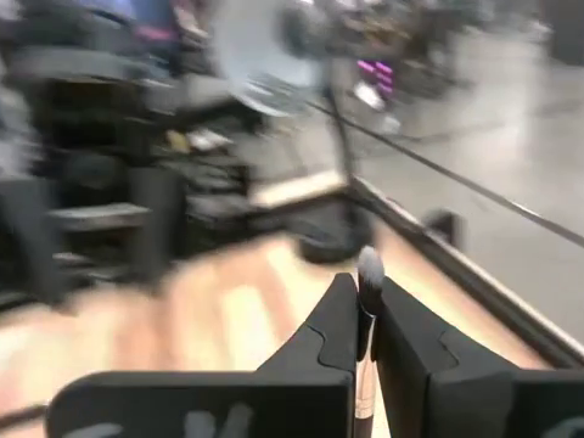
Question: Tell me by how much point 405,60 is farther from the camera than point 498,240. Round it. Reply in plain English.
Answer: 233 centimetres.

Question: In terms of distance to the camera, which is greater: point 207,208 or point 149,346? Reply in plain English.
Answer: Point 149,346, I'd say.

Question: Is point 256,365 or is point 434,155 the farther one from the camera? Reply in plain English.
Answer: Point 434,155 sits farther back.

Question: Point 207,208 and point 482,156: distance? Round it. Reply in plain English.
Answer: It comes to 300 centimetres.

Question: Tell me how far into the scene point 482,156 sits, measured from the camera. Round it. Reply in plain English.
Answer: The depth is 283 centimetres.

